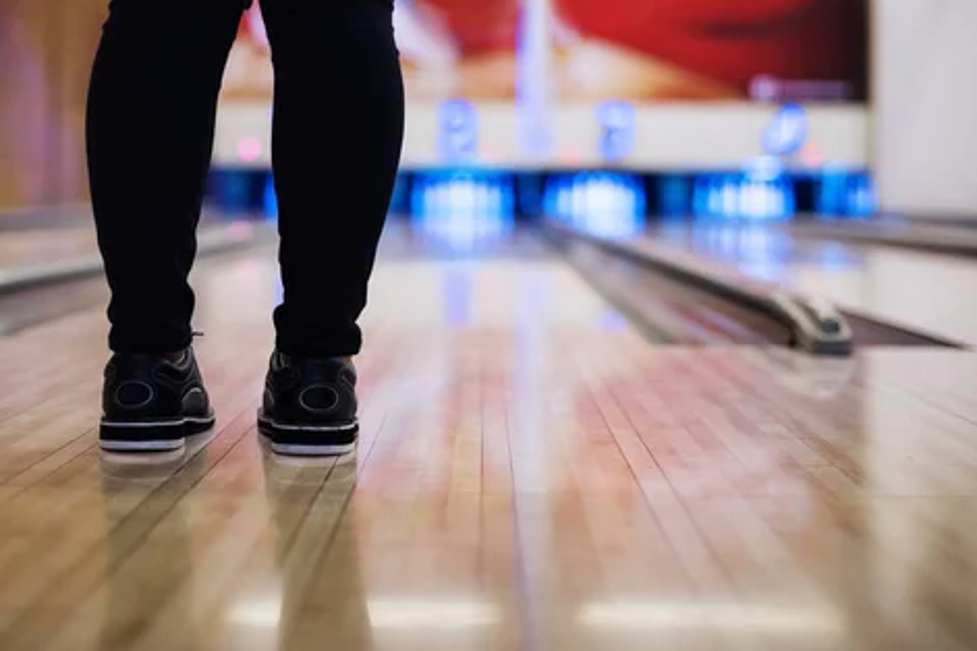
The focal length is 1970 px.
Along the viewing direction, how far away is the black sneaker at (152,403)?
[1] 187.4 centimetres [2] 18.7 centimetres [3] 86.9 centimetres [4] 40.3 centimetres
1
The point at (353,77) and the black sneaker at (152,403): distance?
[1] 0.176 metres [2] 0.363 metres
2
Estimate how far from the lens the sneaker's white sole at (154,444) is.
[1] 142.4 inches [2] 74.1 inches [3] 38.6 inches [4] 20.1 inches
2
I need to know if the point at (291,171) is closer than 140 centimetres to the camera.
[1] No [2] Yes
1
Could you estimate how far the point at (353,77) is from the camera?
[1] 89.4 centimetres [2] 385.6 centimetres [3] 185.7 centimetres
3
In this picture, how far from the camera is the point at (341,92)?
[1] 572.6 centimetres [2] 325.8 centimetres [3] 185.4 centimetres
3
